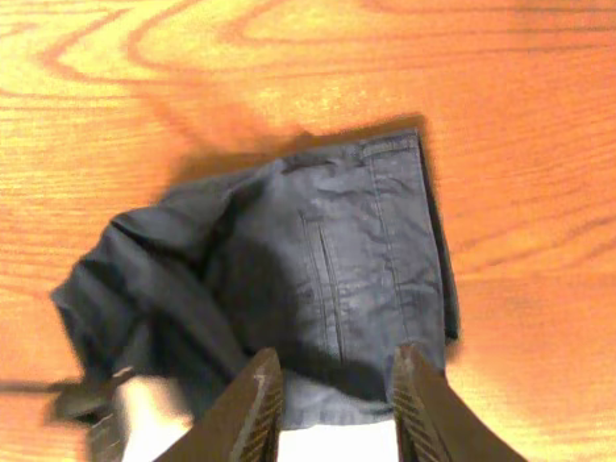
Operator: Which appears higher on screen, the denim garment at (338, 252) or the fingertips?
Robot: the denim garment at (338, 252)
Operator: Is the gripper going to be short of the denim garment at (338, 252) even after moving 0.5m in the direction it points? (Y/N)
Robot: N
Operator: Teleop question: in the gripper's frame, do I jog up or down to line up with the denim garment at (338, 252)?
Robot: down
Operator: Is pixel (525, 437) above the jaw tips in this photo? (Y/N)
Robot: N
